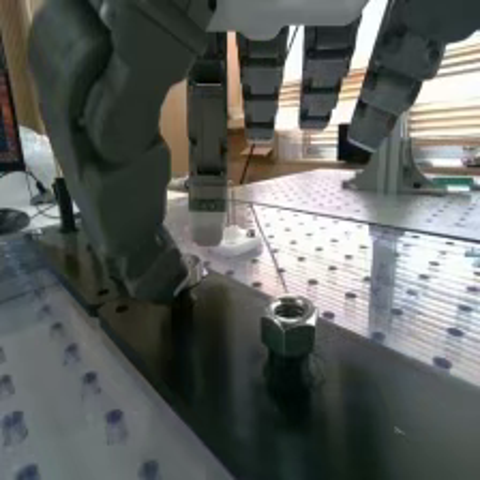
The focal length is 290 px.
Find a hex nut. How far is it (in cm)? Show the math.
Position in the image: (288, 324)
Endpoints: (262, 326), (313, 326)
Apparent span = 313 - 262 = 51 px
Actual span ≈ 1.7 cm
Depth = focal length × actual span / apparent span = 290 × 1.7 / 51 = 9.7 cm
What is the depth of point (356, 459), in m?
0.076
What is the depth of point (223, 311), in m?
0.144
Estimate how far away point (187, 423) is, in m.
0.095
